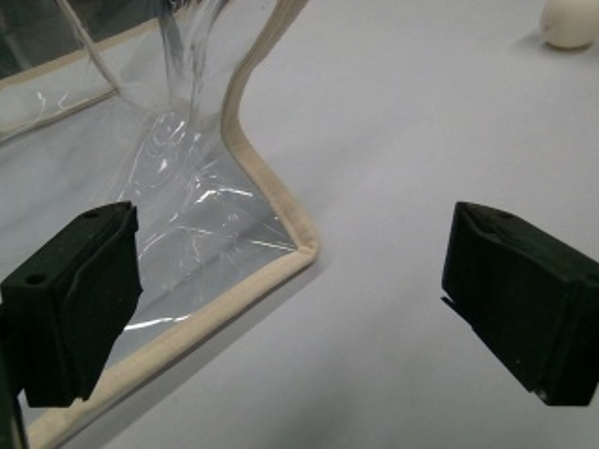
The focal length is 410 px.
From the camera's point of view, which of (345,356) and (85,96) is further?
(85,96)

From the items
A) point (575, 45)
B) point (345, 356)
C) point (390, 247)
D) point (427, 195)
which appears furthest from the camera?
point (575, 45)

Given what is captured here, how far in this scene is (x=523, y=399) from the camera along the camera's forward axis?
0.446 ft

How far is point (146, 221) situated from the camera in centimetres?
20.7

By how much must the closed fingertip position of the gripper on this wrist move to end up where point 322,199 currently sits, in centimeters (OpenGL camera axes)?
(1.1, 1.5, -9.6)

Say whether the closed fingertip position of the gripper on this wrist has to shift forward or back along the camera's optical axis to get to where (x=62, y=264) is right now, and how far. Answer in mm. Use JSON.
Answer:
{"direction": "back", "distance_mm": 43}

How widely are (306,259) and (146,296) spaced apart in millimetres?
71

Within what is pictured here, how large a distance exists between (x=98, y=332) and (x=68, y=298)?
1.4cm

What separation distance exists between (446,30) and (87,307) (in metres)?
0.355

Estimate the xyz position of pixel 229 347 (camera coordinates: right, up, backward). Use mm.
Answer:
(-27, -47, -155)

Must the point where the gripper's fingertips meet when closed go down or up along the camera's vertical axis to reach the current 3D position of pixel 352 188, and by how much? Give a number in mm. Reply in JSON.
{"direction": "up", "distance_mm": 21}

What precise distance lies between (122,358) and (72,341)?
9.3cm

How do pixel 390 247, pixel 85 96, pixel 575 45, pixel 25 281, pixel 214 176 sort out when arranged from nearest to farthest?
pixel 25 281
pixel 390 247
pixel 214 176
pixel 575 45
pixel 85 96

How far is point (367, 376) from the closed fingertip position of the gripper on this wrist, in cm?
6.4

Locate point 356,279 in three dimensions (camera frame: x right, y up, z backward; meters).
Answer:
(0.023, -0.023, -0.173)

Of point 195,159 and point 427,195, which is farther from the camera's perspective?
point 195,159

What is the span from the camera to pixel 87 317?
7.3 cm

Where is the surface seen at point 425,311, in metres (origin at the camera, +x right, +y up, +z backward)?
(0.048, -0.033, -0.160)

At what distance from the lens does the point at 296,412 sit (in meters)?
0.136

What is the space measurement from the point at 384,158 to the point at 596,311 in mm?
165

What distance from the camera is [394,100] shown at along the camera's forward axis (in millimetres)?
270

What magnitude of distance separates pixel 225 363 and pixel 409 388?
0.065 m

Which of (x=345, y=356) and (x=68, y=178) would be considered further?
(x=68, y=178)

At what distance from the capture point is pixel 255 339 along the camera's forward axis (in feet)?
0.512

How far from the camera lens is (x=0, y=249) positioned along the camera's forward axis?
20.0 cm

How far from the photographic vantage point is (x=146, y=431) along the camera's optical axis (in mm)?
134

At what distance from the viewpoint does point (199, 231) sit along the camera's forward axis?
19.9 cm
